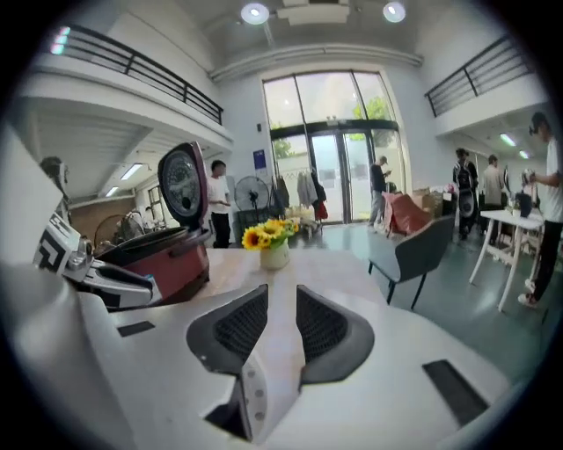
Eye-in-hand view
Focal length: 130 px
(1) Which is nearer in depth, the surface at [281, 325] or the surface at [401, 170]? Use a full sentence.
Solution: Measured from the camera, the closer of the surface at [281, 325] and the surface at [401, 170] is the surface at [281, 325].
(2) how much deeper in the frame is the surface at [383, 154] than the surface at [193, 251]
Use a full sentence.
Solution: The surface at [383, 154] is farther from the camera than the surface at [193, 251] by 244 cm.
(3) how much behind the surface at [374, 323] is the surface at [227, 181]
Use a full sentence.
Solution: Seen from the camera, the surface at [227, 181] lies further off than the surface at [374, 323] by about 291 cm.
(4) Not the pixel distance, the real one: how far is the surface at [401, 178] from the surface at [193, 251]? Reply in plain English.
Solution: Straight-line distance, the surface at [401, 178] to the surface at [193, 251]: 443 cm.
(5) For this image, determine the depth of the surface at [401, 178]. Use a full sentence.
Solution: The camera sees the surface at [401, 178] at a depth of 278 cm.
(6) Work out how far the surface at [374, 323] is from the surface at [401, 170]. Use a full sentence.
Solution: The actual distance between the surface at [374, 323] and the surface at [401, 170] is close to 425 cm.
